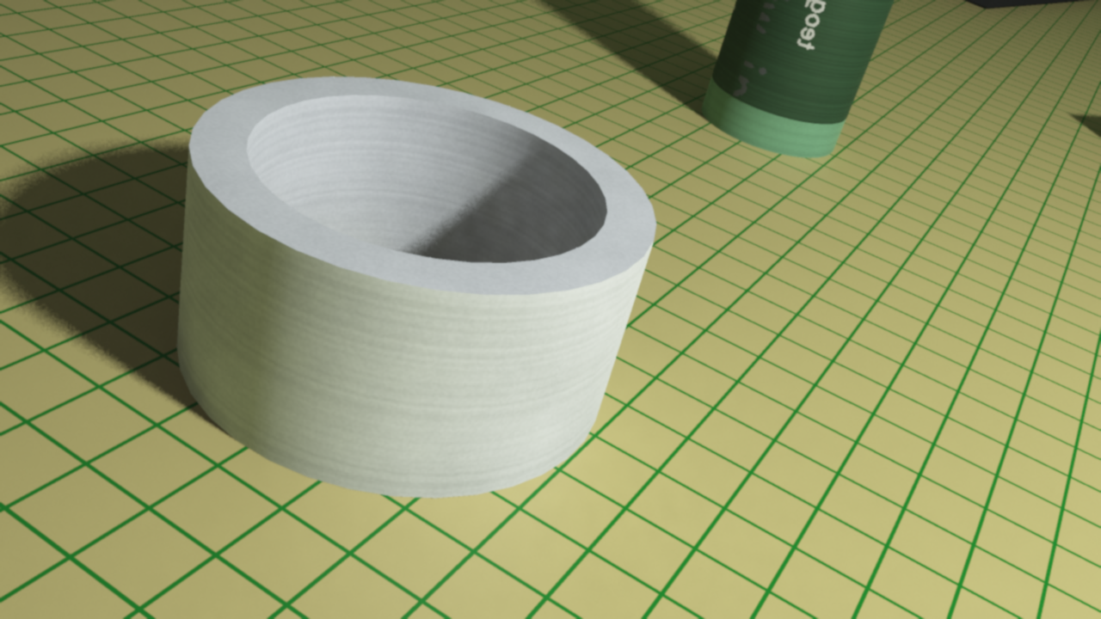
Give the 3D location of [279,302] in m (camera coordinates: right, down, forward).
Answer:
(-0.049, -0.001, 0.187)

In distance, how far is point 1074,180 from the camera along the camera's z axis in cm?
48.8

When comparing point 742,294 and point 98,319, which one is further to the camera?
point 742,294

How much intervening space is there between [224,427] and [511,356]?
0.062 metres

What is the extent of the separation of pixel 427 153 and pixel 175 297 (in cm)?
6.9

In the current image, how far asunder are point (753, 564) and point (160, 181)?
0.187m

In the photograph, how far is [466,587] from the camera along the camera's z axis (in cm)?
18.9

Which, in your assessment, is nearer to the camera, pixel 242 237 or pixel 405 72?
pixel 242 237

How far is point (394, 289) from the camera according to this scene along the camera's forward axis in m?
0.180

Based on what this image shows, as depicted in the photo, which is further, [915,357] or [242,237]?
[915,357]

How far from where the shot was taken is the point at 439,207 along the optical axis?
0.268 meters

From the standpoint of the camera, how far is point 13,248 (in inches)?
9.63

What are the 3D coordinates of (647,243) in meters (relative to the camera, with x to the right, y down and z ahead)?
(0.020, -0.014, 0.215)

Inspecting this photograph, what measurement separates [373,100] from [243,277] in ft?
0.244

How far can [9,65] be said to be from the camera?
1.070 ft

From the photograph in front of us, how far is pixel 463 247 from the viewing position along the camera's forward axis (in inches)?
10.70

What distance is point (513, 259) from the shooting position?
0.266 meters

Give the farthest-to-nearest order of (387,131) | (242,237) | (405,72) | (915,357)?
1. (405,72)
2. (915,357)
3. (387,131)
4. (242,237)

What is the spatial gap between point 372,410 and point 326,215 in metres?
0.081

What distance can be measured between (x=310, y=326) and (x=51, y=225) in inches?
4.27

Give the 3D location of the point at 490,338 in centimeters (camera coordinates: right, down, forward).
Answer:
(-1.1, 0.5, 18.9)

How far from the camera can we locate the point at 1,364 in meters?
0.210

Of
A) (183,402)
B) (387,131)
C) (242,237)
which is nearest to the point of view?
(242,237)
